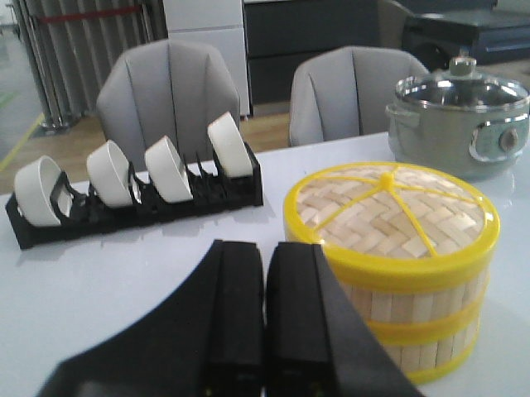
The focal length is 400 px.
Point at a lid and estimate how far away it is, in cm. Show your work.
Location: (392, 222)
Edges: (286, 226), (498, 226)
Size in pixels = 498 − 286 = 212 px
Physical size ≈ 20.7 cm
Distance = focal length × physical size / size in pixels = 400 × 20.7 / 212 = 39.1 cm
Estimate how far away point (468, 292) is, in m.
0.38
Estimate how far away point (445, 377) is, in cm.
41.1
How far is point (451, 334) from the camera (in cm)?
39.2
